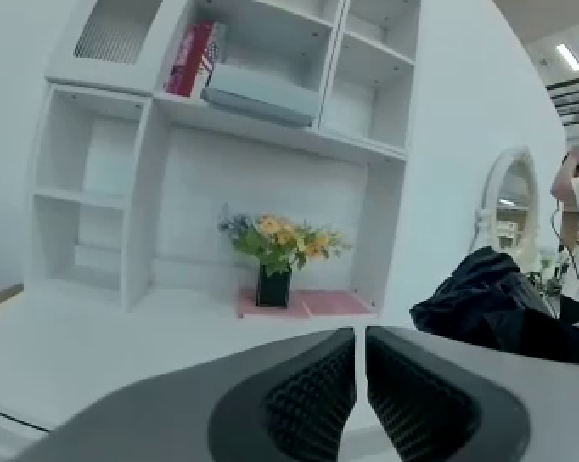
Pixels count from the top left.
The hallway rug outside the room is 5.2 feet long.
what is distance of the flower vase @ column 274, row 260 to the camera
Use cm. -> Somewhere near 65.2 cm.
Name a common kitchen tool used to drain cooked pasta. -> A colander
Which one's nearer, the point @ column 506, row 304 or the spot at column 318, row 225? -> That's the point @ column 506, row 304.
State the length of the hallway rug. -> 5.2 feet
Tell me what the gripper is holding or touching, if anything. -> The gripper doesn't appear to be holding or touching anything.
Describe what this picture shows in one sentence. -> A gripper faces a white desk with shelves above it, where yellow and blue flowers stand in a dark vase on something flat and pink, with a few books on a shelf, and a white-framed mirror and dark fabric to the right.
